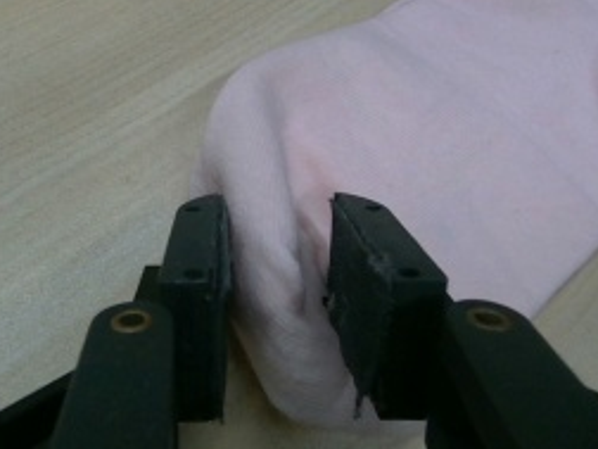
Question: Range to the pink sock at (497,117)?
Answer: 5.2 in

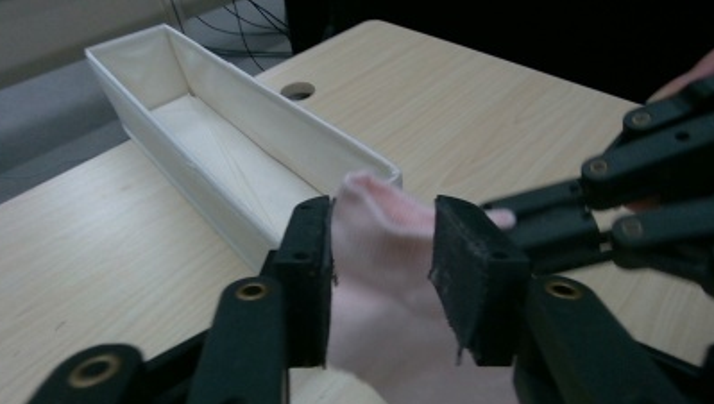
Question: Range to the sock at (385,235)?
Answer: 4.9 in

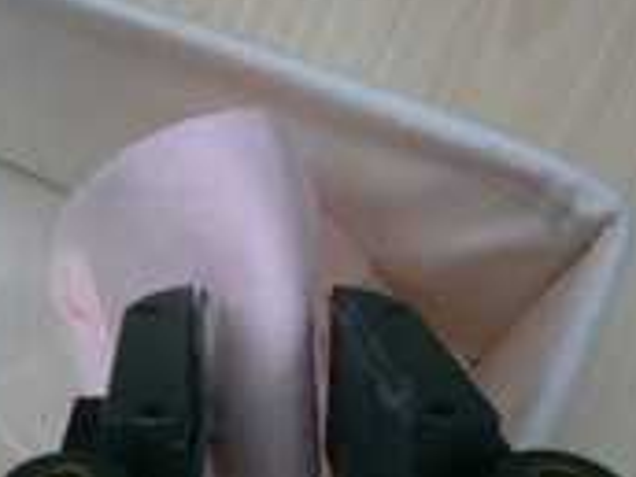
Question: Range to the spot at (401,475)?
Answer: 3.0 in

